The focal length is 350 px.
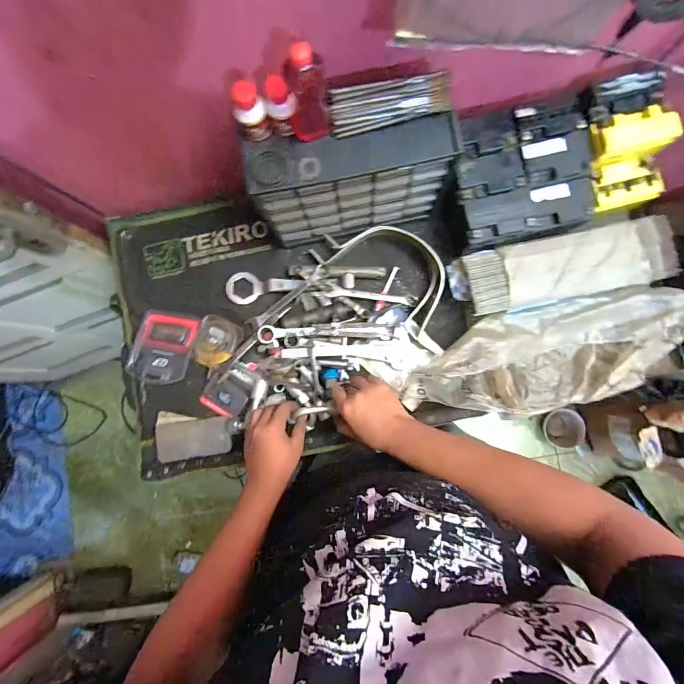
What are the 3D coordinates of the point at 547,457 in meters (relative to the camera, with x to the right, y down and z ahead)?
(0.790, 0.444, 1.344)

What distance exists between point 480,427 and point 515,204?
3.823 ft

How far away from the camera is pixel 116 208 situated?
66.3 centimetres

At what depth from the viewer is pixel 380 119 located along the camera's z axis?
1.546 feet

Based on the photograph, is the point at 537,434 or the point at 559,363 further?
the point at 537,434

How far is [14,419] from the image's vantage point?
141.1cm

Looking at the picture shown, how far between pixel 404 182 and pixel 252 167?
224 millimetres

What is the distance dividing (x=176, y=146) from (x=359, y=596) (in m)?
0.750

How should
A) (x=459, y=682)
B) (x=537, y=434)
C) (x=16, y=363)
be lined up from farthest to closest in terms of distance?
(x=537, y=434) → (x=16, y=363) → (x=459, y=682)

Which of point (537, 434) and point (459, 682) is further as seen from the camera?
point (537, 434)

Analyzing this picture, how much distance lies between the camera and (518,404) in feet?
1.855

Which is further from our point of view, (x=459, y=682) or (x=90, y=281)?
(x=90, y=281)

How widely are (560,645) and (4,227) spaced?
0.810 meters

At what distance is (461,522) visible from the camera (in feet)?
1.011

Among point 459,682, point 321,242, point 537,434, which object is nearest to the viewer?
point 459,682

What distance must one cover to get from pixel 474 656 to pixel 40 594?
67.64 inches

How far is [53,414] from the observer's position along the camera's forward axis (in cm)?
144.9

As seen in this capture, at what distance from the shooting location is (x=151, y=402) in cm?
67.7

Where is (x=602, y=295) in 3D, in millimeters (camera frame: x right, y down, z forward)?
(447, -79, 601)

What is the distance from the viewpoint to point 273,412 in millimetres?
552

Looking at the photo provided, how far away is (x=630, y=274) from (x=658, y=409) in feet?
2.117

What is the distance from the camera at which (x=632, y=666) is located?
18.7cm

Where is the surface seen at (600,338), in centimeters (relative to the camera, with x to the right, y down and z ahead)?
(45.3, -0.6, 61.3)
